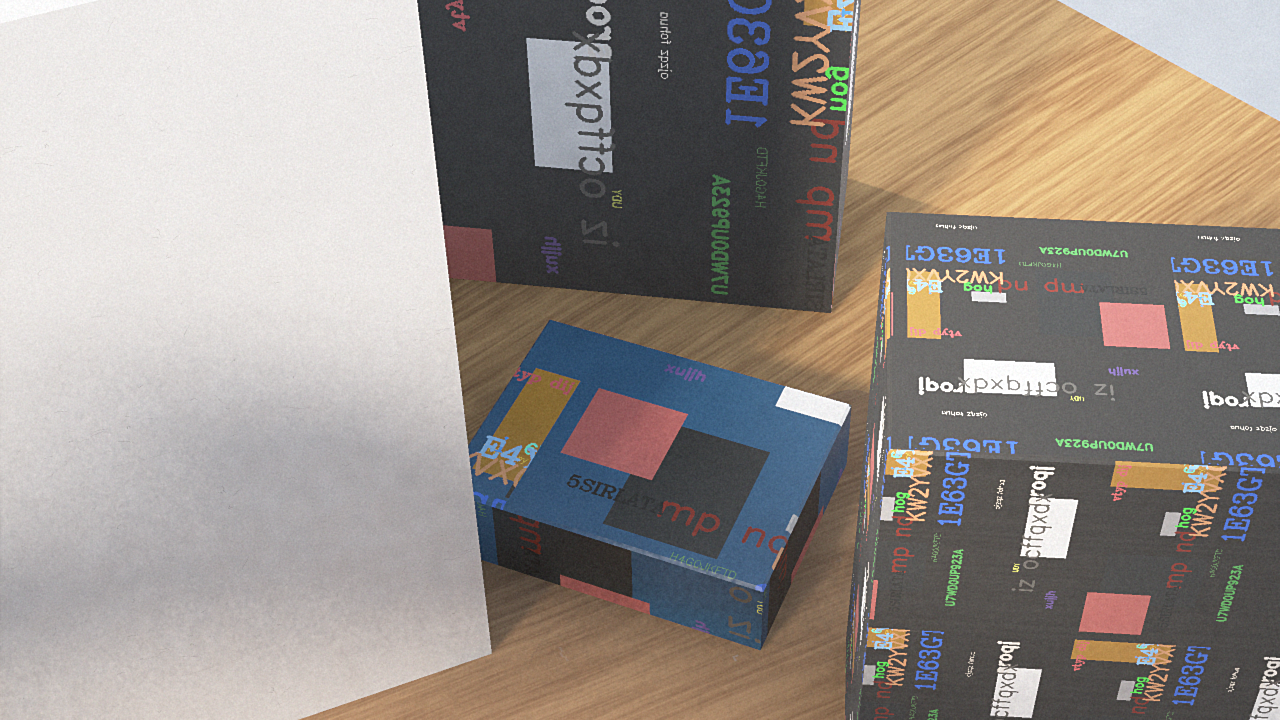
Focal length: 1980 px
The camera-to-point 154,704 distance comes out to 18.8 inches.
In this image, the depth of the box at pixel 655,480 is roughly 20.6 inches.
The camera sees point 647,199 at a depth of 22.9 inches.
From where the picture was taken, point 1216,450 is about 14.3 inches away.
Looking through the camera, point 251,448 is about 17.0 inches away.
